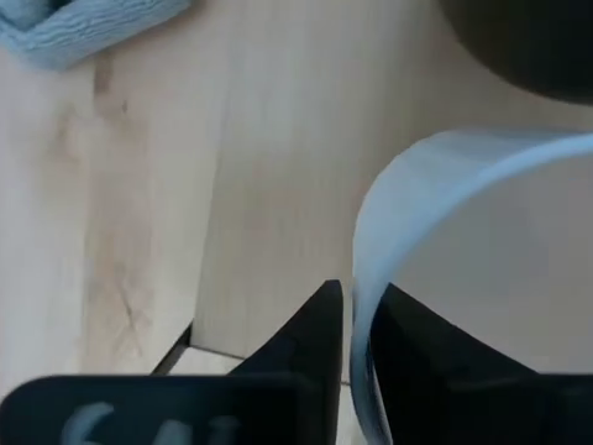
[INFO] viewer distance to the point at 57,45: 19.6 cm
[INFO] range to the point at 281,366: 6.1 cm
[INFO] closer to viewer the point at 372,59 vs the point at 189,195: the point at 372,59
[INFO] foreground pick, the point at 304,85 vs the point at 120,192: the point at 304,85
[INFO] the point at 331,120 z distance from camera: 18.8 cm
